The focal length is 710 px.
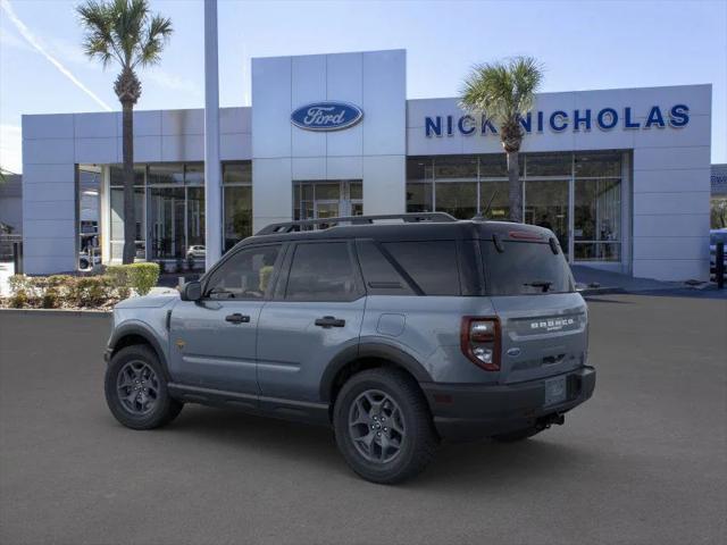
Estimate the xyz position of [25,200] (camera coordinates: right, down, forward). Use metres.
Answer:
(-14.52, -3.10, 30.48)

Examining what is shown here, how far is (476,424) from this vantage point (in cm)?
451

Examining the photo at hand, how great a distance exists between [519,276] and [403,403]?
1.18 metres

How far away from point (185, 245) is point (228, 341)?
1083 inches

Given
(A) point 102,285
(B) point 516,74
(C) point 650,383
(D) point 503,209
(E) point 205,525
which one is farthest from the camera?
(D) point 503,209

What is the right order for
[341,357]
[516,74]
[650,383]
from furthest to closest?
[516,74] → [650,383] → [341,357]

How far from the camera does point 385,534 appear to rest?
156 inches

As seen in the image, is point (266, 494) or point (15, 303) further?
point (15, 303)

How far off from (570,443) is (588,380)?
0.83 meters

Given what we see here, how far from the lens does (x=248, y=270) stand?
231 inches

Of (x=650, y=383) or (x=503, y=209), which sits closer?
(x=650, y=383)

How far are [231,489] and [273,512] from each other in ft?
1.75

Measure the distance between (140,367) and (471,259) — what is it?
336 cm

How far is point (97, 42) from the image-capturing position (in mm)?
24375

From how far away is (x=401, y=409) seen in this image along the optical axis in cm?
468

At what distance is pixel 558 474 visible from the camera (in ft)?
16.5

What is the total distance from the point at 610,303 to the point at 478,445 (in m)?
13.8

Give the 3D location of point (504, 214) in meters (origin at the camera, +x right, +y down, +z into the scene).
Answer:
(5.51, -2.28, 27.64)

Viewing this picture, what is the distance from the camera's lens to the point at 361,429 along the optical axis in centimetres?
496

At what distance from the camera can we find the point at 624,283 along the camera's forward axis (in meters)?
23.9

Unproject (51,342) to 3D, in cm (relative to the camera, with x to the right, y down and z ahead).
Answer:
(-515, 115, 1173)

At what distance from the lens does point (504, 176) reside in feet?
93.2

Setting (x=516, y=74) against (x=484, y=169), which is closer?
(x=516, y=74)
